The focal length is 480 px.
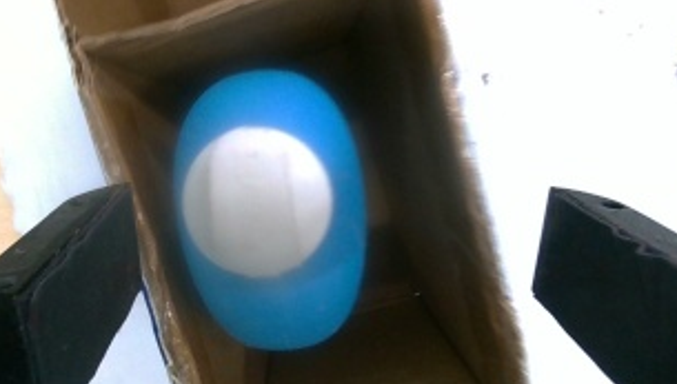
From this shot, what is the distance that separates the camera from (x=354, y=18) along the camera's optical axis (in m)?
0.22

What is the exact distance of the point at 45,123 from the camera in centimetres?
28.3

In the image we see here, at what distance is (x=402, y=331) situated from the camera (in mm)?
246

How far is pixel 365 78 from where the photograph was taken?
249 mm

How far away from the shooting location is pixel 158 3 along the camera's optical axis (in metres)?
0.25

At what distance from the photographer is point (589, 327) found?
0.09 m

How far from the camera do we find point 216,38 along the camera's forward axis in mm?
150

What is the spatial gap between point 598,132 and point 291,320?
0.25 meters

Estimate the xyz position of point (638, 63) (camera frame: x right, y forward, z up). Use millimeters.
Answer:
(179, 306, 78)

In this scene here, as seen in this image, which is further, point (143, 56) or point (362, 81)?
point (362, 81)

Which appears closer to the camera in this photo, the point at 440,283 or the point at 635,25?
the point at 440,283

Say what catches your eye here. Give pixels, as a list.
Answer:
- blue bottle [269, 209]

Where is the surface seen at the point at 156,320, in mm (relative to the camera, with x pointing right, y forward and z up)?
(-53, 137, -38)

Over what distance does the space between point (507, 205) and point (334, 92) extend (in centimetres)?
12.6

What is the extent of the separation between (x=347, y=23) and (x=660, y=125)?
21.2 cm

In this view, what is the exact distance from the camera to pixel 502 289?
13.7 cm

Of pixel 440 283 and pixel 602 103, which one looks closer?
pixel 440 283

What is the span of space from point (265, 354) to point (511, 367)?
13.6 centimetres
